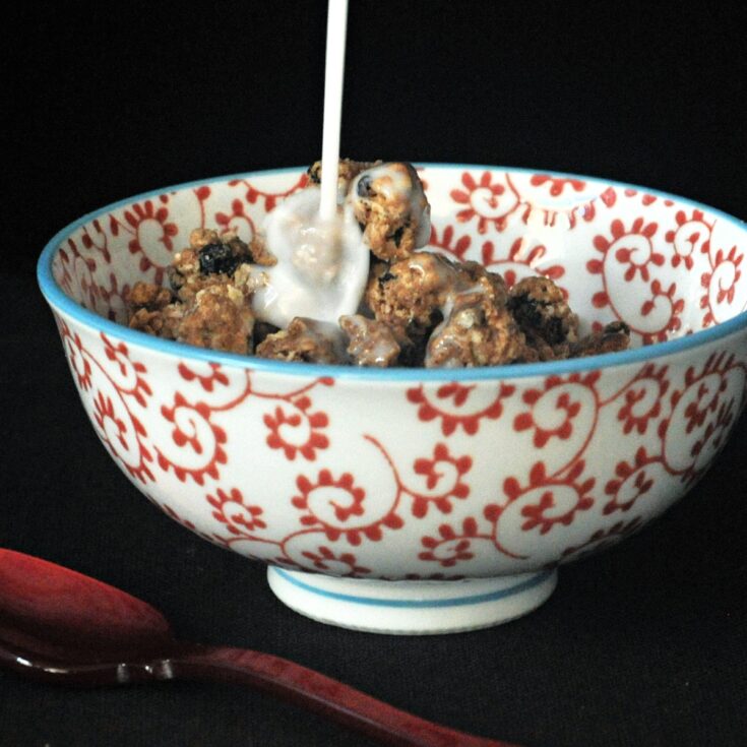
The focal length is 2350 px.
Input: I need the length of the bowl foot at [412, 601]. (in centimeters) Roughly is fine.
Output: About 6 cm.
